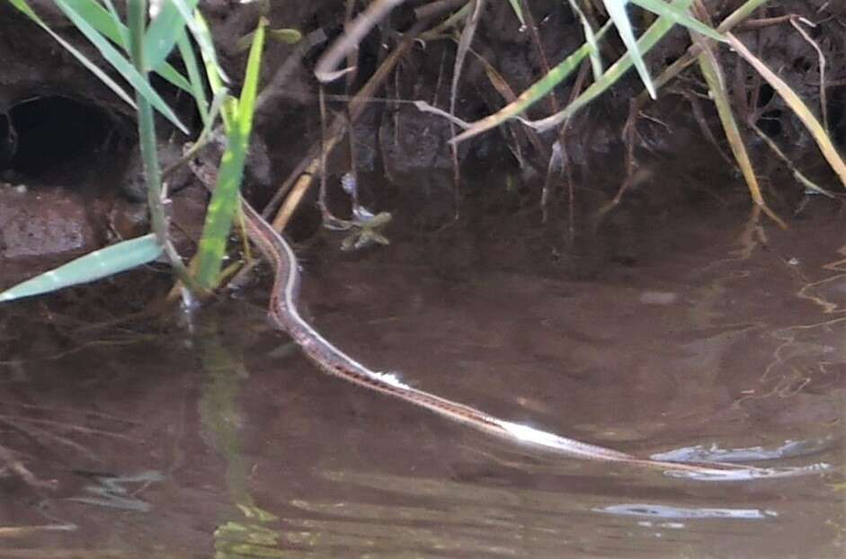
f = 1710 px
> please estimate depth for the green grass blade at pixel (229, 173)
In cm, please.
129.8cm
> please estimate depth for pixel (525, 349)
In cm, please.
141.5cm
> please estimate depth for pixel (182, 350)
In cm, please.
140.2cm
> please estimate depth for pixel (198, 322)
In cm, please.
146.3cm
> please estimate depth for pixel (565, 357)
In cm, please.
139.8cm
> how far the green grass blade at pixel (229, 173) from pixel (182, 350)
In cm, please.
18.1cm
